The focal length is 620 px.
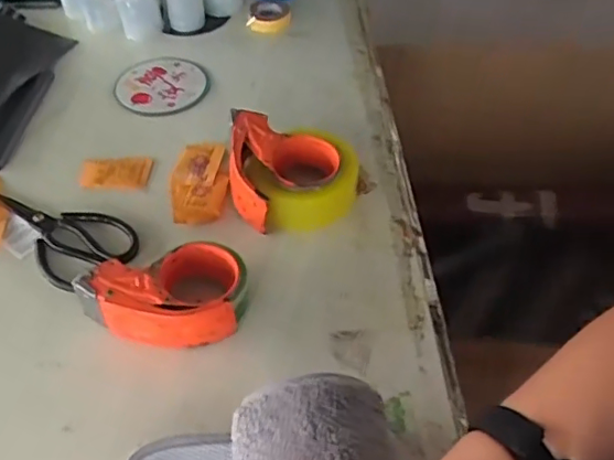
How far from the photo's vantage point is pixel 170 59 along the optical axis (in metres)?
0.980

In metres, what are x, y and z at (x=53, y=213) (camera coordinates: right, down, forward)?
(-0.300, -0.019, 0.723)

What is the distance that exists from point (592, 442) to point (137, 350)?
16.10 inches

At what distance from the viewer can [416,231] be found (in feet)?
2.384

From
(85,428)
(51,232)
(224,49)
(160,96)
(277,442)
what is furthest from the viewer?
(224,49)

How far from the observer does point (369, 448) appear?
44.1 centimetres

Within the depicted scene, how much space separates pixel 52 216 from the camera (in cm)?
71.9

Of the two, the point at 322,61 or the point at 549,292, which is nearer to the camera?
the point at 322,61

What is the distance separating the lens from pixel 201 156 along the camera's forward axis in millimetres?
794

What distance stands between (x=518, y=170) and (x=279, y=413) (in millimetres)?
1203

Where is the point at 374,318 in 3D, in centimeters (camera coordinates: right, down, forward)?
(6.8, 9.0, 63.4)

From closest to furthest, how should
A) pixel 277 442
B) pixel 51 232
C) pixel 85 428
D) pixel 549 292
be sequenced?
pixel 277 442, pixel 85 428, pixel 51 232, pixel 549 292

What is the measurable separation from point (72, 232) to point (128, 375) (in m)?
0.206

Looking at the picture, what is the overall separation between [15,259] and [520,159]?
1.163m

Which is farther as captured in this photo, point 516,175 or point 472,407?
point 516,175

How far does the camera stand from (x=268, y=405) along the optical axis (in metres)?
0.461

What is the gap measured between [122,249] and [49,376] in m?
0.165

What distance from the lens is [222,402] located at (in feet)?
1.854

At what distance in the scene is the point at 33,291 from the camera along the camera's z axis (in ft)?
2.081

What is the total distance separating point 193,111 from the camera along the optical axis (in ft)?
2.819

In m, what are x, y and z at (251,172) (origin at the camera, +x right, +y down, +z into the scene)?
(-0.065, -0.067, 0.727)

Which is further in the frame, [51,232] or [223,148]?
[223,148]

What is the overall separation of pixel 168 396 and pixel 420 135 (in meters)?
0.955
